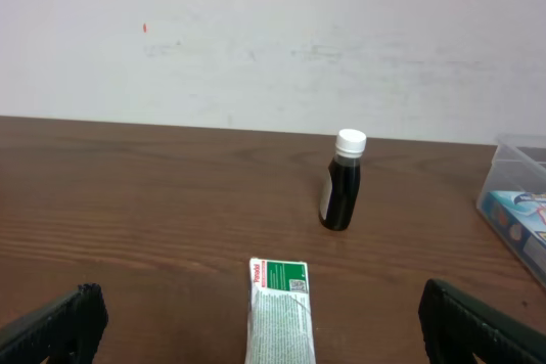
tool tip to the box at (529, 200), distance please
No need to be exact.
Around 17 in to the box at (529, 200).
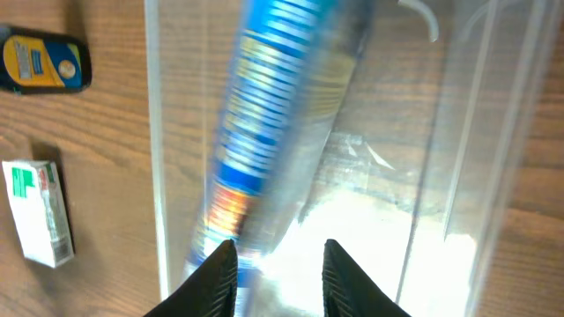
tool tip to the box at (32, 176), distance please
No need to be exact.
Around 13 in to the box at (32, 176).
